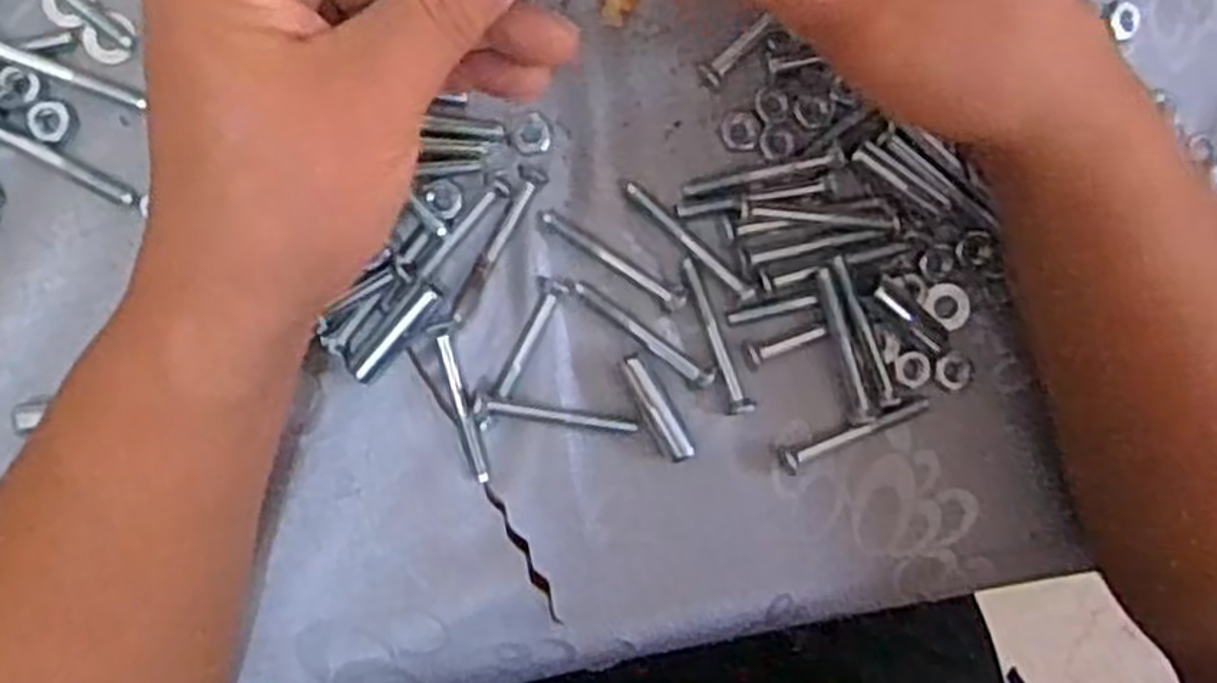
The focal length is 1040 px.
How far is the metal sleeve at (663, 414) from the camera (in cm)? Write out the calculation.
Edge pixels: (626, 357), (685, 460)
Actual size ≈ 4.0 cm
Apparent size = sqrt((685 - 626)^2 + (460 - 357)^2) = 119 px
Depth = focal length * actual size / apparent size = 1040 * 4.0 / 119 = 35.0 cm
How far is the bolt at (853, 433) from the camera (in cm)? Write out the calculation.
Edge pixels: (780, 463), (929, 406)
Actual size ≈ 5.6 cm
Apparent size = sqrt((929 - 780)^2 + (463 - 406)^2) = 160 px
Depth = focal length * actual size / apparent size = 1040 * 5.6 / 160 = 36.4 cm
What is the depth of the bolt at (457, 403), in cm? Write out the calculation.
Edge pixels: (439, 325), (484, 483)
Actual size ≈ 5.5 cm
Apparent size = sqrt((484 - 439)^2 + (483 - 325)^2) = 164 px
Depth = focal length * actual size / apparent size = 1040 * 5.5 / 164 = 34.9 cm
